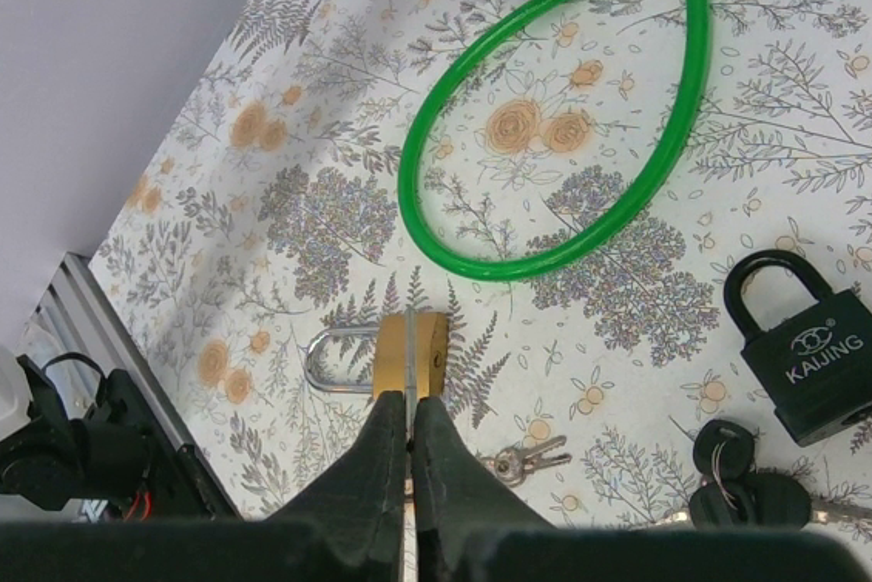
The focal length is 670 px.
Q1. On a crowded shelf, which would be harder to squeeze into a gap, the key @ <726, 442> or the black padlock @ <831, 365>?
A1. the black padlock

Q2. Suppose you trimmed away the left half of the picture. Would most of the black padlock remain?
A2. yes

Q3. Imagine wiping the image blank with a sideways stroke beginning at the right border. Does the key @ <726, 442> vanish ahead of the centre point?
A3. yes

Q4. A tally swapped the sizes of the two items. Which item, the key @ <726, 442> or the black padlock, did it record as the large one?
A4. the key

